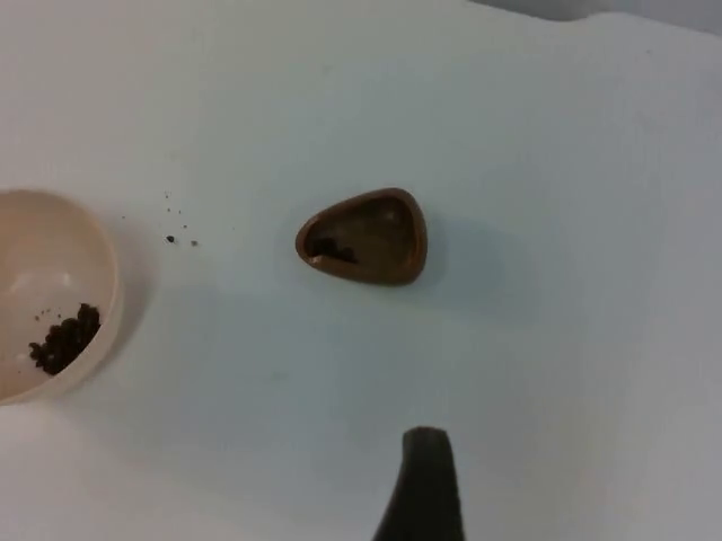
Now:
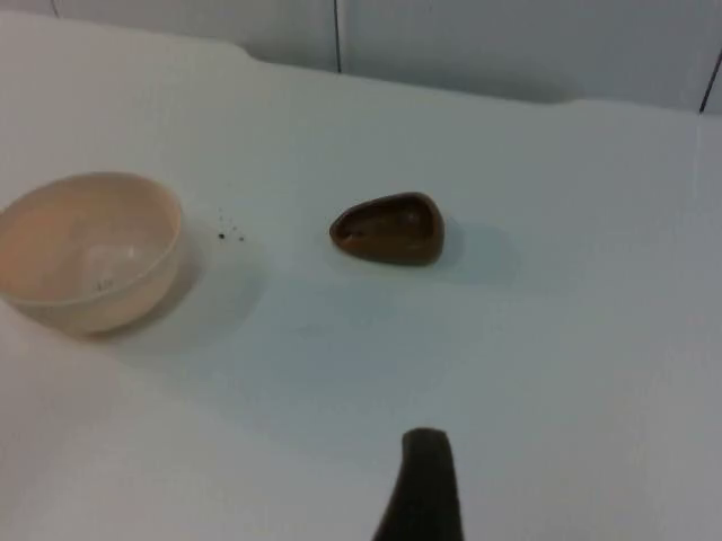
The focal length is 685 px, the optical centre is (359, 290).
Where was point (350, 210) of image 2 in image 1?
[318, 216]
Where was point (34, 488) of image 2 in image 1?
out of view
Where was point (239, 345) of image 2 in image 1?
[202, 401]
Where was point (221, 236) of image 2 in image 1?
[170, 238]
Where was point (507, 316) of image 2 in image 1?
[497, 356]
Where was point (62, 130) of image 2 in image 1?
out of view
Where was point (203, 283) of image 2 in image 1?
[154, 312]
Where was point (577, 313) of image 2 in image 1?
[573, 352]
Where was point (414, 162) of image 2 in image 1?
[394, 123]
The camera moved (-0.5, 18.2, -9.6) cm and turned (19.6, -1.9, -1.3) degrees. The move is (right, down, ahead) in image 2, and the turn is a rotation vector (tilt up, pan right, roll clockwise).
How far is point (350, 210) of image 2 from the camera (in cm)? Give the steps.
Match in image 1: (318, 216)
Lens distortion: small
Corrected for the turn = (318, 216) rotated by (-19.6, 1.9, 1.3) degrees = (339, 453)
Disparity in y = 453 - 210 = 243 px
Pixels from centre = 453 - 290 = 163 px
Depth = (focal length * move down - pixels from centre * move ahead) / disparity = (685 * 18.2 - 163 * (-9.6)) / 243 = (12467 - (-1564.8)) / 243 = 14031.8 / 243 = 57.7 cm
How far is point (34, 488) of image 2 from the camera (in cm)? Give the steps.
Match in image 1: out of view, so can't triangulate
Depth by eye ~ 43.3 cm
